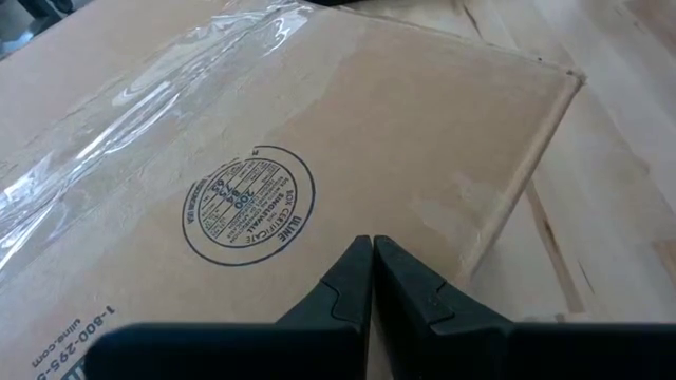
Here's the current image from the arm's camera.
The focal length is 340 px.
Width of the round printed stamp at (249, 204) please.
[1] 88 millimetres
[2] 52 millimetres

2

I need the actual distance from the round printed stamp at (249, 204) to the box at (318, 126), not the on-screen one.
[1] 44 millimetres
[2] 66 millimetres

1

